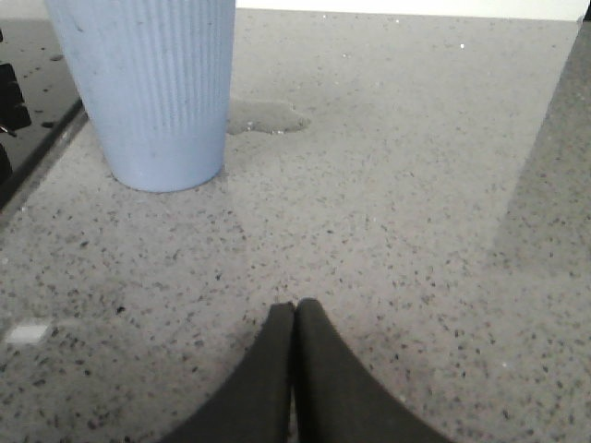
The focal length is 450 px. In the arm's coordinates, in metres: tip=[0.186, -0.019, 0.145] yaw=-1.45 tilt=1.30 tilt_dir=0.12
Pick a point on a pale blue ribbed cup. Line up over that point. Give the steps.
Pale blue ribbed cup: at (149, 60)
Spot straight below the gripper: (301, 398)
Error right in the picture ≈ -0.054 m
Error up in the picture ≈ 0.093 m
Picture right, in the arm's axes = (cos(yaw), sin(yaw)) = (cos(-1.45), sin(-1.45)) = (0.121, -0.993)
Picture up, in the arm's axes = (-sin(yaw), cos(yaw)) = (0.993, 0.121)
Move = error right * picture right + error up * picture up = -0.054 * (0.121, -0.993) + 0.093 * (0.993, 0.121) = (0.086, 0.065) m
Target = tip + move = (0.186, -0.019) + (0.086, 0.065) = (0.272, 0.046) m
Length of the move = sqrt(0.086^2 + 0.065^2) = 0.108 m
Lined up already (within 0.02 m)? 0.108 >= 0.02, so no
